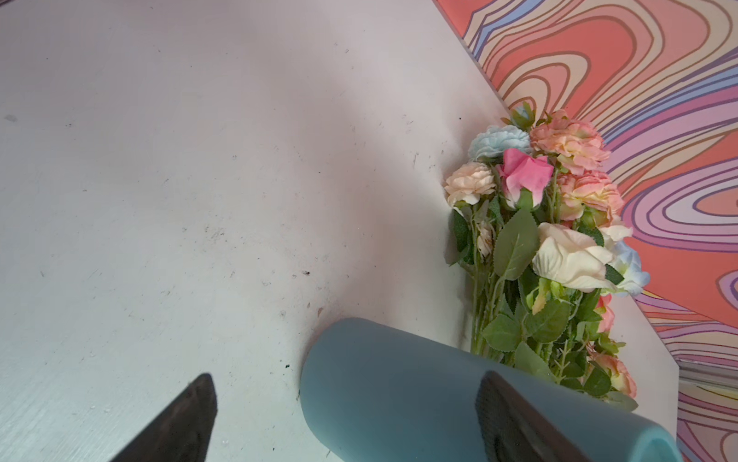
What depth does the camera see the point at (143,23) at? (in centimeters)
About 22.5 cm
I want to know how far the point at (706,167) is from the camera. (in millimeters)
About 476 mm
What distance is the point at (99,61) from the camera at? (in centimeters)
About 20.7 cm
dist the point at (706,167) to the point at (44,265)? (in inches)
About 29.7 in
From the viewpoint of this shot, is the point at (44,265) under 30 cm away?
Yes
